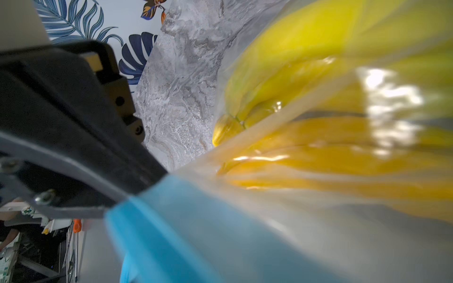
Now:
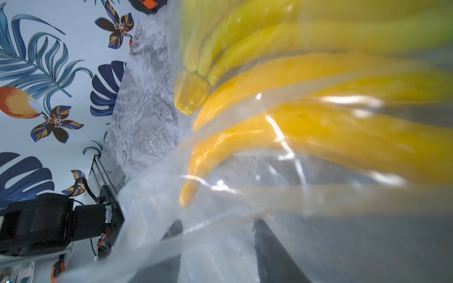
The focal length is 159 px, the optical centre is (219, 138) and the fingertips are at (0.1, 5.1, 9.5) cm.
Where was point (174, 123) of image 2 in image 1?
[201, 122]
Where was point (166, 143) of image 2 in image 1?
[191, 137]
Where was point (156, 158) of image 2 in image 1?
[180, 146]
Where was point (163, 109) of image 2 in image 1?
[192, 104]
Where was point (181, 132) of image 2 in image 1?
[206, 133]
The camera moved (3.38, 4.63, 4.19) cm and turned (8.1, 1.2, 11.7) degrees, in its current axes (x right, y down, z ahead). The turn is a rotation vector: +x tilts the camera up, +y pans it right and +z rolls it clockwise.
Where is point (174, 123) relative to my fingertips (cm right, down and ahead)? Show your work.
Match in image 1: (201, 122)
Lens distortion: small
Without the rotation = (201, 122) rotated by (-8.1, -1.2, -11.7) degrees = (197, 149)
Disparity in y = 149 − 123 = 26 px
Pixels from centre = 149 − 138 = 11 px
Depth = (focal length × move down − pixels from centre × move ahead) ÷ disparity = (159 × 4.63 − 11 × 4.19) ÷ 26 = (736.17 − 46.09) ÷ 26 = 690.08 ÷ 26 = 26.5 cm
Right of the camera = (x − centre x) × depth ÷ focal length = (174 − 219) × 26.5 ÷ 159 = -7.5 cm
Down from the camera = (y − centre y) × depth ÷ focal length = (123 − 138) × 26.5 ÷ 159 = -2.5 cm
Offset = (right, down, depth) − fingertips = (-7.5, -2.5, 26.5) − (0.1, 5.1, 9.5) = (-7.6, -7.6, 17.0) cm
Between the fingers? no
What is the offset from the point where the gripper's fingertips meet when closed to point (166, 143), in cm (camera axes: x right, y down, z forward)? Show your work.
Match in image 1: (191, 137)
Lens distortion: small
Without the rotation = (191, 137) rotated by (-8.1, -1.2, -11.7) degrees = (190, 166)
Disparity in x = 190 − 166 = 24 px
Pixels from centre = 190 − 219 = -29 px
Depth = (focal length × move right − pixels from centre × move ahead) ÷ disparity = (159 × 3.38 − (-29) × 4.19) ÷ 24 = (537.42 − (-121.51)) ÷ 24 = 658.93 ÷ 24 = 27.5 cm
Right of the camera = (x − centre x) × depth ÷ focal length = (166 − 219) × 27.5 ÷ 159 = -9.2 cm
Down from the camera = (y − centre y) × depth ÷ focal length = (143 − 138) × 27.5 ÷ 159 = 0.9 cm
Offset = (right, down, depth) − fingertips = (-9.2, 0.9, 27.5) − (0.1, 5.1, 9.5) = (-9.3, -4.2, 18.0) cm
Between the fingers? no
